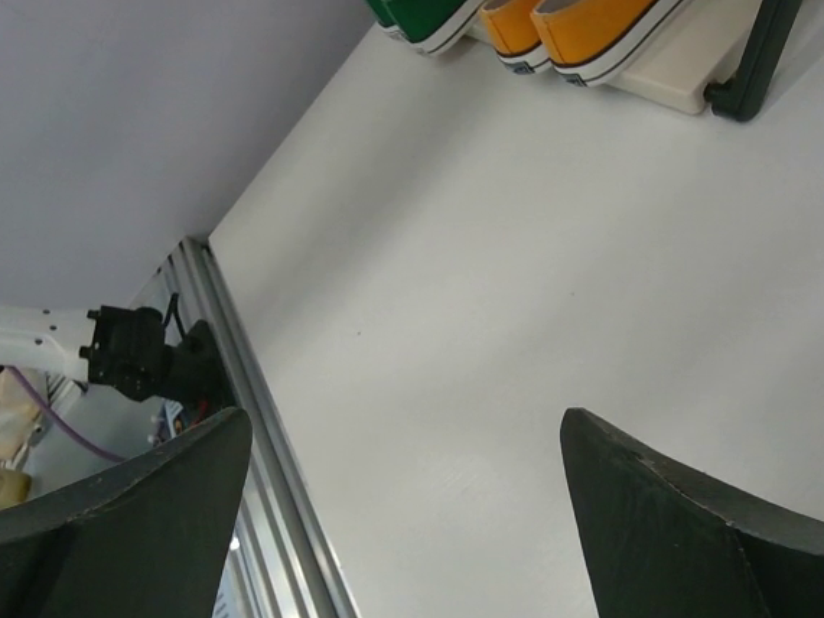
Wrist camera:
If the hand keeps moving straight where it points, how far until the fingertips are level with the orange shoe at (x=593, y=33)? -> ~14.4 inches.
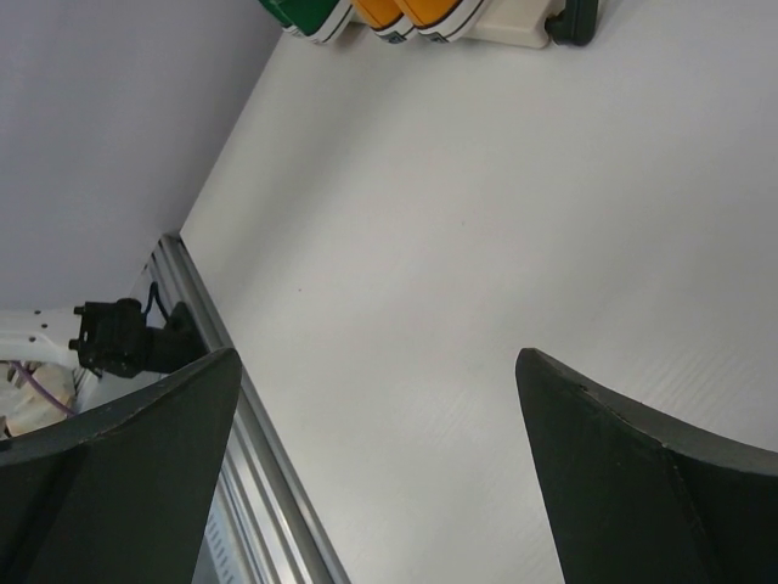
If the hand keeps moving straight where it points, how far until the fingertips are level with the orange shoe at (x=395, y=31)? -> ~16.3 inches.
